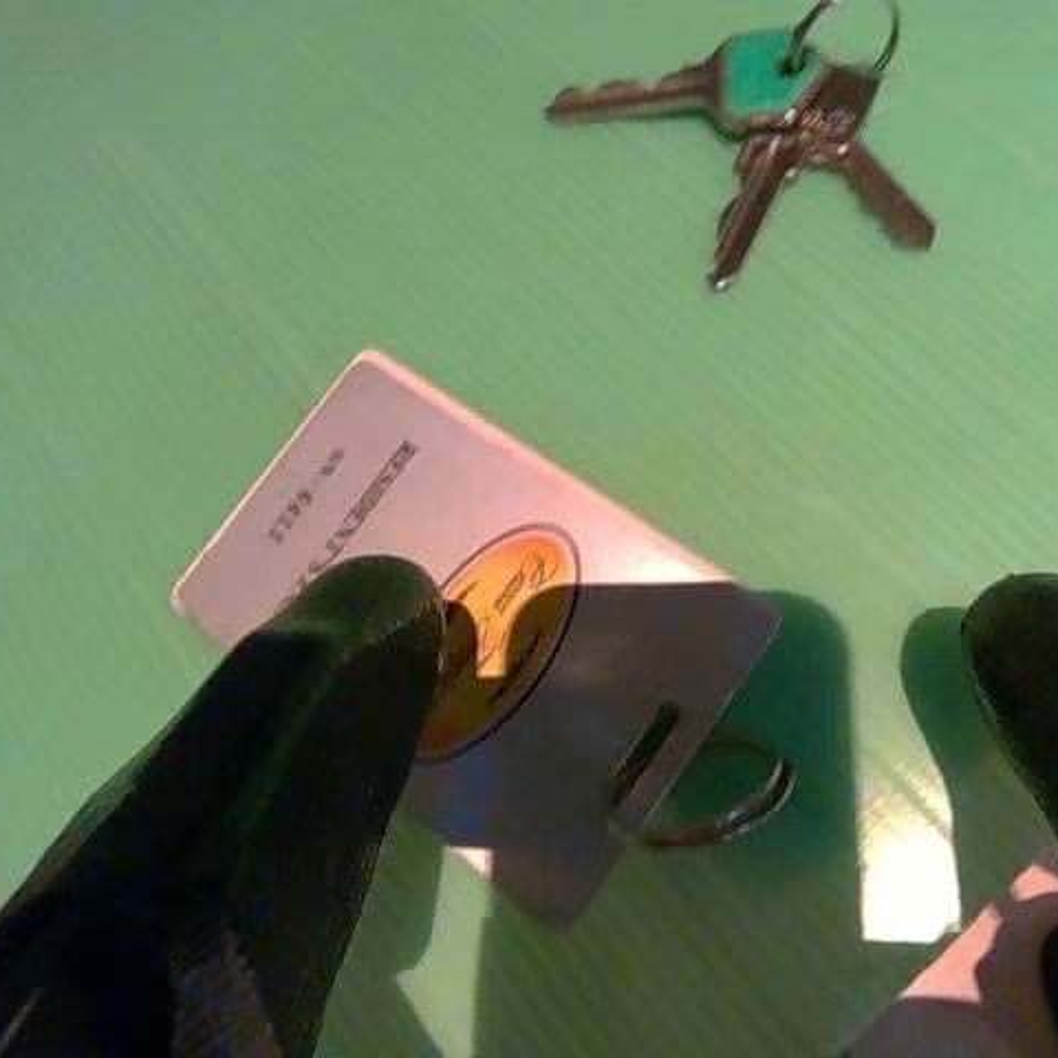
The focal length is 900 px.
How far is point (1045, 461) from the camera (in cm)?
13.2
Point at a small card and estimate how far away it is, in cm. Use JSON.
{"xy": [591, 629], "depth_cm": 12.0}
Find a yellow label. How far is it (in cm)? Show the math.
Pixel: (508, 596)
Opposite edges: (487, 734), (519, 529)
Apparent span = √((519 - 487)² + (734 - 529)²) = 207 px
True span ≈ 2.8 cm
Distance = focal length · true span / apparent span = 900 · 2.8 / 207 = 12.2 cm
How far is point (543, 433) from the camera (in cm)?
14.2
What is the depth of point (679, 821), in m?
0.115
